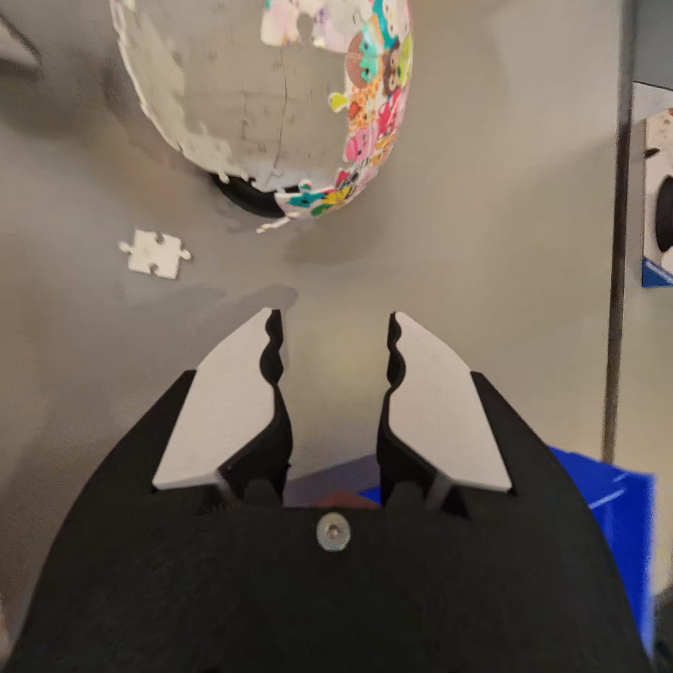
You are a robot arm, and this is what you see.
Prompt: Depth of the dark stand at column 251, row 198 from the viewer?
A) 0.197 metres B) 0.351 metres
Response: A

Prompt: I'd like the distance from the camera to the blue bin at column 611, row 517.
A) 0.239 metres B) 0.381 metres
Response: A

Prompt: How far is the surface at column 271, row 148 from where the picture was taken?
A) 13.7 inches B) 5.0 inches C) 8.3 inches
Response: B

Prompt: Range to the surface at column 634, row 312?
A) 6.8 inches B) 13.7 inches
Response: B

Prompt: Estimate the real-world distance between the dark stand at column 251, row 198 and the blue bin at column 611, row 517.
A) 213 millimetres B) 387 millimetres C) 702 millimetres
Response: B

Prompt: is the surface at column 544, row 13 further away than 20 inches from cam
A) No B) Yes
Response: A

